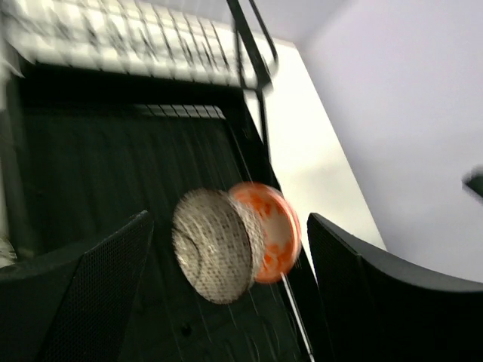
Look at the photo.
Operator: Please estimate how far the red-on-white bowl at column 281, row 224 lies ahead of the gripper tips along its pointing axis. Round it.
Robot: 0.09 metres
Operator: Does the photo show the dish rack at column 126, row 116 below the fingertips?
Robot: no
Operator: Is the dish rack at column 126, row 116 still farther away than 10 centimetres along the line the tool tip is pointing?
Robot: yes
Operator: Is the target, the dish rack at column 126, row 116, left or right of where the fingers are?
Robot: left
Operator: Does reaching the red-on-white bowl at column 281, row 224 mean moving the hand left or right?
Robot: right
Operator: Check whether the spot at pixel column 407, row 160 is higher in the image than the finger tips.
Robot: yes
